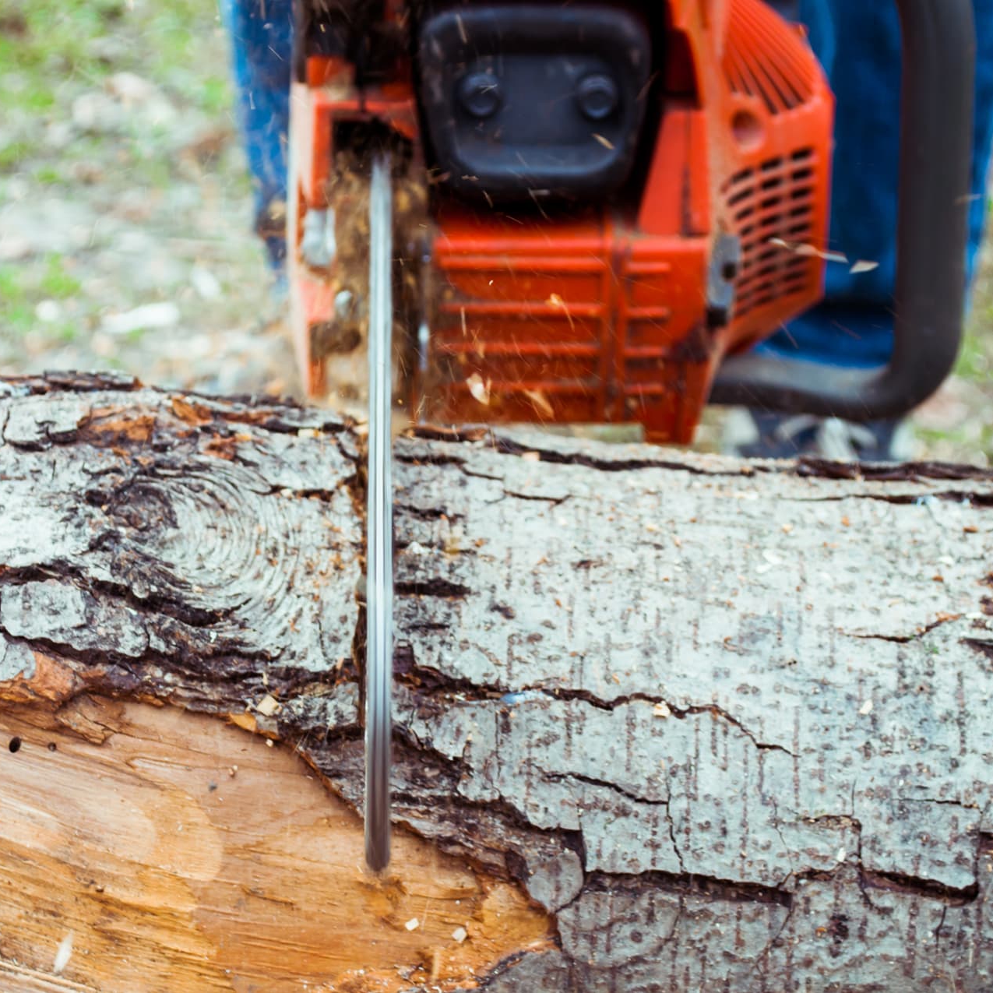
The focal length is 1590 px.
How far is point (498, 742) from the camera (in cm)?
40.6
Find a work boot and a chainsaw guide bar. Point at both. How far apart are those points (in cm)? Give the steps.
Work boot: at (815, 437), depth ~ 77.6 cm
Chainsaw guide bar: at (377, 528), depth ~ 41.3 cm
Gap across the image ~ 21.8 cm
Depth gap = 77.6 - 41.3 = 36.3 cm
Straight-line distance = sqrt(gap across the image**2 + depth gap**2) = sqrt(21.8**2 + 36.3**2) = 42.3 cm
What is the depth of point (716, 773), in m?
0.404
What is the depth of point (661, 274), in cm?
48.3
